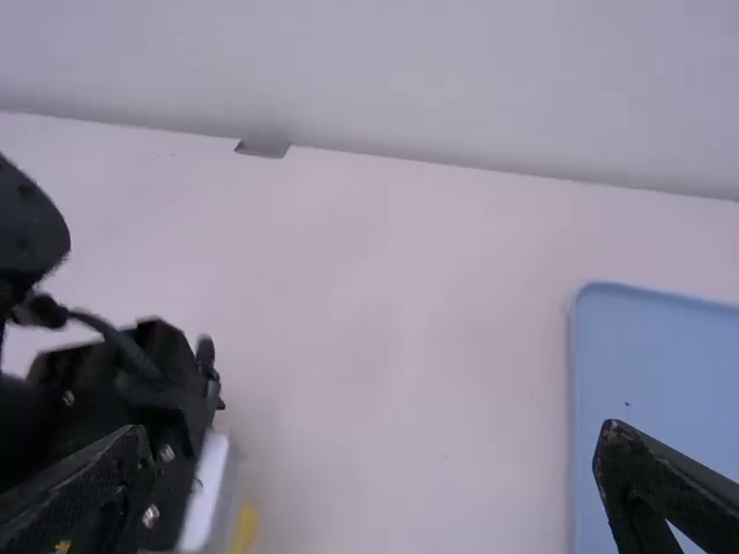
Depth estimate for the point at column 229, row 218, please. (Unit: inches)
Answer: 18.8
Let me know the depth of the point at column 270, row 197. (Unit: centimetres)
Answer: 50.1
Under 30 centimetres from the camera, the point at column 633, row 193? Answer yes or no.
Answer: no
